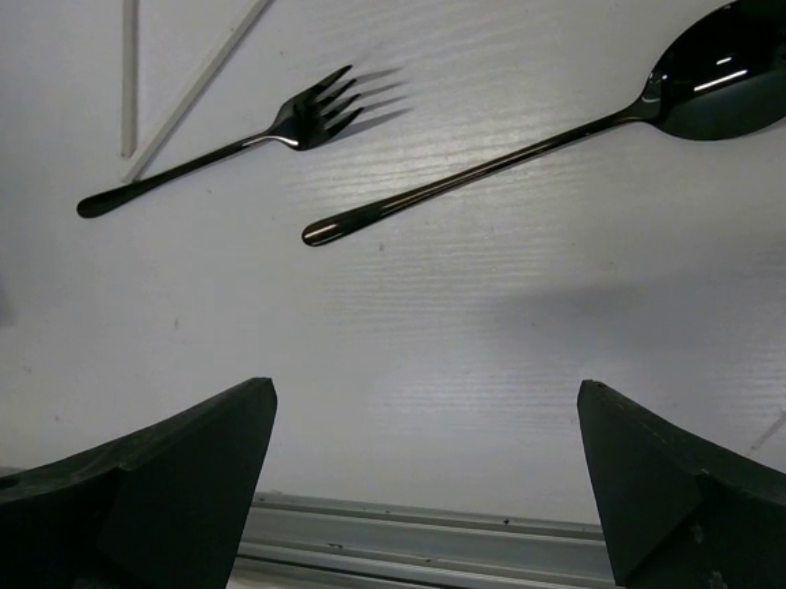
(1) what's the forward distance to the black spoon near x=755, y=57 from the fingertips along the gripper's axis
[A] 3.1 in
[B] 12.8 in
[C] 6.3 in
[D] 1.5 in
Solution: A
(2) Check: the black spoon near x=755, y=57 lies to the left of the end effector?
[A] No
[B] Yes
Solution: A
